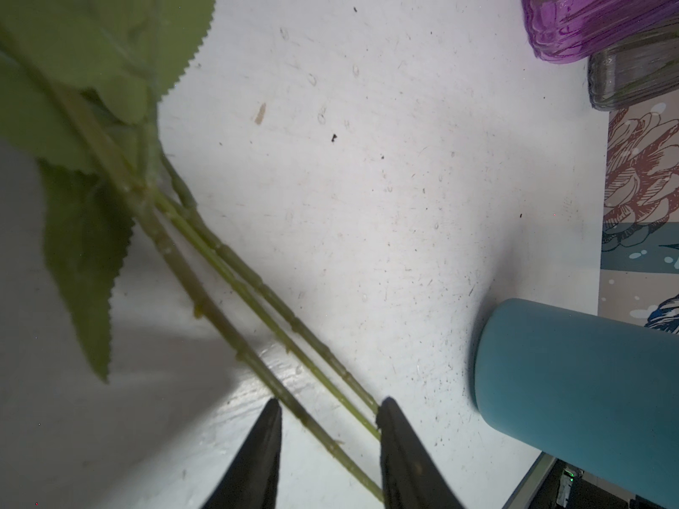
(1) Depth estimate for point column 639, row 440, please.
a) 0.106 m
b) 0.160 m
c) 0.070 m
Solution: b) 0.160 m
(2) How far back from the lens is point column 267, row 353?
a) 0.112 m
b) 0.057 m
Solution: a) 0.112 m
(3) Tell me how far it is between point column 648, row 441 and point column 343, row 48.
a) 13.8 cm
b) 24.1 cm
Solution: b) 24.1 cm
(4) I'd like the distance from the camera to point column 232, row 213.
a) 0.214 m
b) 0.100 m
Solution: b) 0.100 m
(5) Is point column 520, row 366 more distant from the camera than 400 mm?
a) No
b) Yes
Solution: a) No
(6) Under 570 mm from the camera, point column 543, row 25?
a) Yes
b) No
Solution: a) Yes
